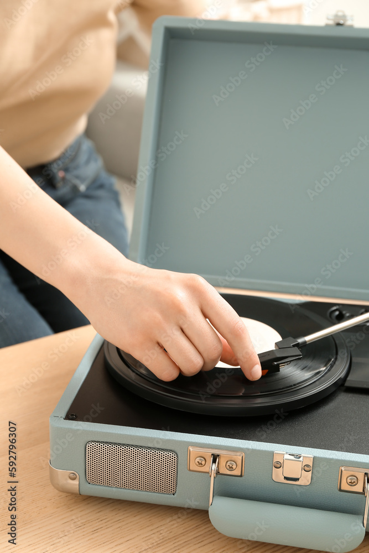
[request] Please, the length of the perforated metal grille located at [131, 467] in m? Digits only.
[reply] 0.084
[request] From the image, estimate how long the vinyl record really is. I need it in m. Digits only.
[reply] 0.226
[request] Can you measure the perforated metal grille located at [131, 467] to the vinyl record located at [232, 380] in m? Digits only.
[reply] 0.136
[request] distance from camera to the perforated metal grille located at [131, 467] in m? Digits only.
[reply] 0.718
